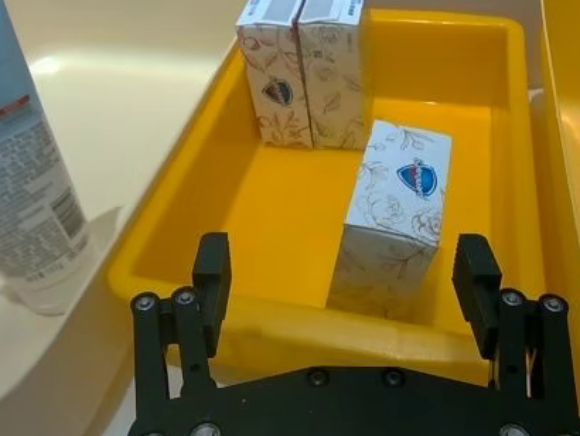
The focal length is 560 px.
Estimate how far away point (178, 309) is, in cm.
14.7
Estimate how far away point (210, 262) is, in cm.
15.9
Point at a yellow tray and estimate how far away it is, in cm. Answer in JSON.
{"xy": [446, 71], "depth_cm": 39.0}
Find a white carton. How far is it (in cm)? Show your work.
Location: (393, 224)
Edge pixels: (349, 212), (440, 233)
Apparent size = √((440 - 349)² + (233 - 212)²) = 93 px
Actual size ≈ 3.4 cm
Distance = focal length × actual size / apparent size = 560 × 3.4 / 93 = 20.5 cm
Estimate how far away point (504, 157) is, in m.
0.31
